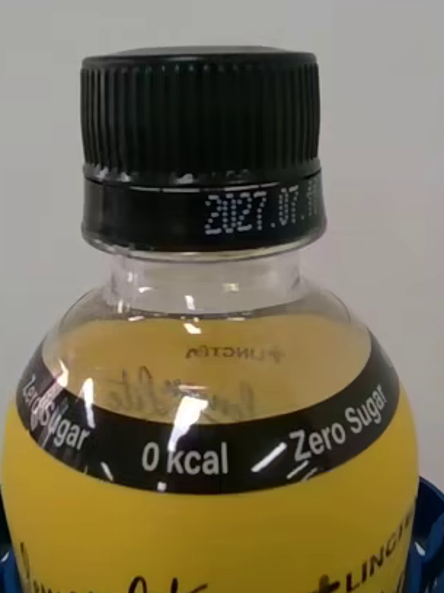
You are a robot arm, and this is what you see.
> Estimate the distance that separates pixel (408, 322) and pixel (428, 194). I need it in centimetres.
4.9
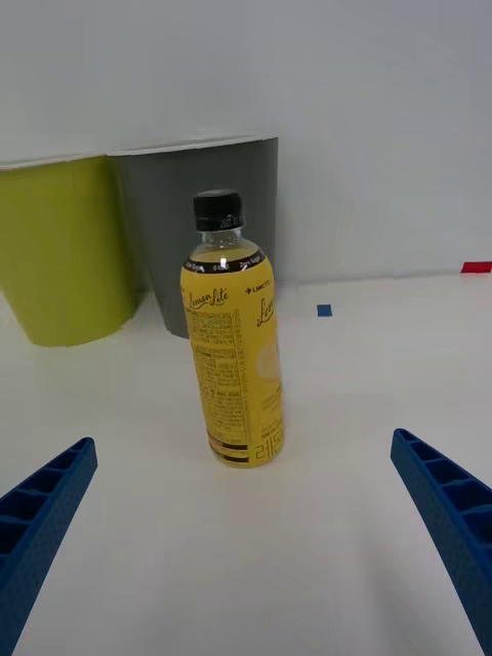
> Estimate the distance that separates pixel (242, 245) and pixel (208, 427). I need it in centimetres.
14.4
